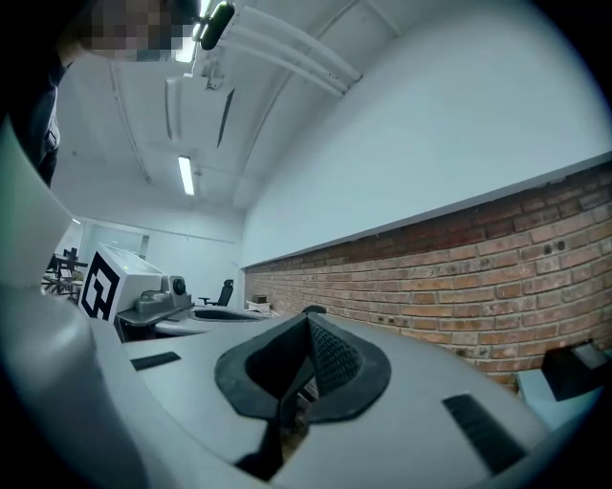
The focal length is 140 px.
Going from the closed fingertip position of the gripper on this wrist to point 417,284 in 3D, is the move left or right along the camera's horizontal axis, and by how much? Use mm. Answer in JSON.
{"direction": "right", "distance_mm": 500}

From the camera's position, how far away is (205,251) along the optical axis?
3.161 metres

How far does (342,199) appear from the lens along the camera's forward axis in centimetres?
84.9

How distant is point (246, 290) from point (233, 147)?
9.871ft

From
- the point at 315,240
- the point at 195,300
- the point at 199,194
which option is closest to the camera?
the point at 315,240

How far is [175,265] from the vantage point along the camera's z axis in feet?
8.825

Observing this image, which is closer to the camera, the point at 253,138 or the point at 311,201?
the point at 311,201

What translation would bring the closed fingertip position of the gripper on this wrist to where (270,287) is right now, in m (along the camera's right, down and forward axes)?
(-0.550, 0.567, 1.863)

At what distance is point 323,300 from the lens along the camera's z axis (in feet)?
3.446

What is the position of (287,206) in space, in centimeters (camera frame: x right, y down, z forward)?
(-23.4, -39.4, 150.3)

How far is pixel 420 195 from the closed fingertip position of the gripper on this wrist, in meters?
0.640

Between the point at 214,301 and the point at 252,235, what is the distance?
2.064m

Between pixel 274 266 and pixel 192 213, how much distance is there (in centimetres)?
303.0

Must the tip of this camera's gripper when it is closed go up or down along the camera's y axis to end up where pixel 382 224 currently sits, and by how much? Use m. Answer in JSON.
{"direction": "up", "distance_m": 0.138}

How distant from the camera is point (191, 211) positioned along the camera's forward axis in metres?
3.101

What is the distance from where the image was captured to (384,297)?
678 millimetres

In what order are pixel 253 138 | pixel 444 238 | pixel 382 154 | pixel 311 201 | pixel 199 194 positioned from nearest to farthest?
pixel 444 238 → pixel 382 154 → pixel 311 201 → pixel 253 138 → pixel 199 194

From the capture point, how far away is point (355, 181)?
778 mm

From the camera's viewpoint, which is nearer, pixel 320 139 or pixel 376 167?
pixel 376 167

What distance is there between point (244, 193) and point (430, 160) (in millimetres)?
3469

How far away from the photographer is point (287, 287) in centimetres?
154.4

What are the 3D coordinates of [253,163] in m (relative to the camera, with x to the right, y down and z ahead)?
(-0.972, -1.404, 2.257)

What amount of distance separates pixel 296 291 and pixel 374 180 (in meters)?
1.153

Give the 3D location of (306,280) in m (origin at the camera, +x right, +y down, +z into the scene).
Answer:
(-0.025, 0.331, 1.269)

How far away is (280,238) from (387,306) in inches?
47.15

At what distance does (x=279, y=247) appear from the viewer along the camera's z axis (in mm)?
1520
